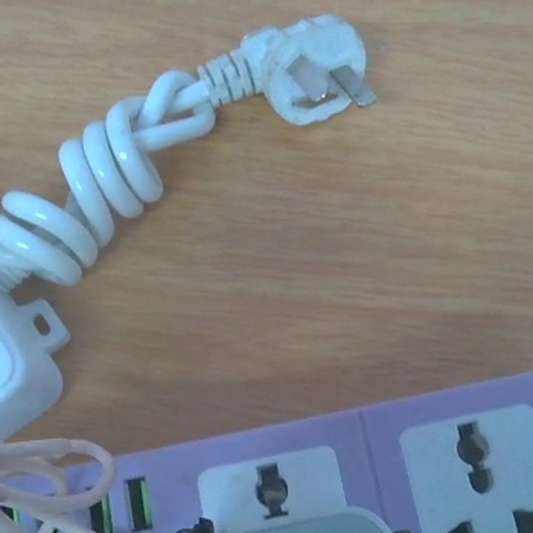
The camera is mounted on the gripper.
Question: 0.02 m: is the plug located at (308, 66) wider than that?
Answer: Yes.

Question: From this vantage point, how far off is the plug located at (308, 66)? Answer in m. Tell me briefly.
Answer: Looks like 0.178 m.

